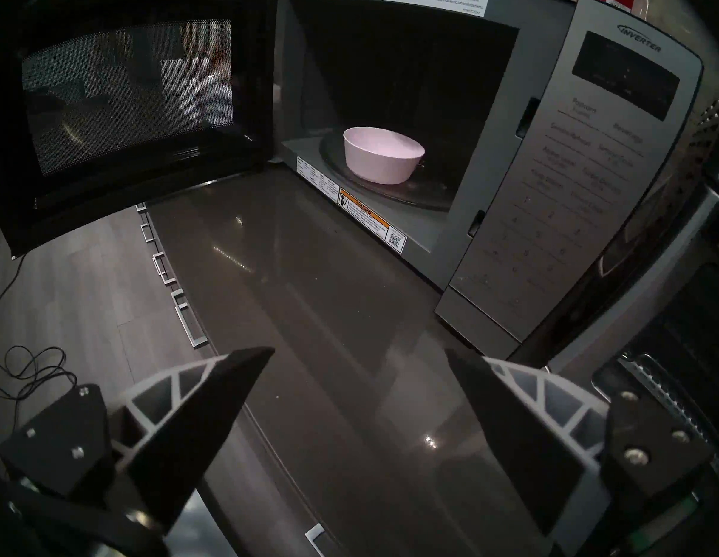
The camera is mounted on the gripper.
proximity winner pixel (188, 137) vs pixel (115, 290): pixel (188, 137)
estimated depth of pixel (282, 513): 30.8 inches
pixel (185, 242) range from camera: 13.6 inches
depth reading for pixel (298, 554): 27.8 inches
spatial distance pixel (185, 242) to pixel (115, 290): 52.3 inches
est. distance pixel (298, 554) to pixel (282, 513): 5.1 inches
pixel (91, 320) camera range: 44.0 inches
distance from camera to pixel (448, 291): 11.2 inches
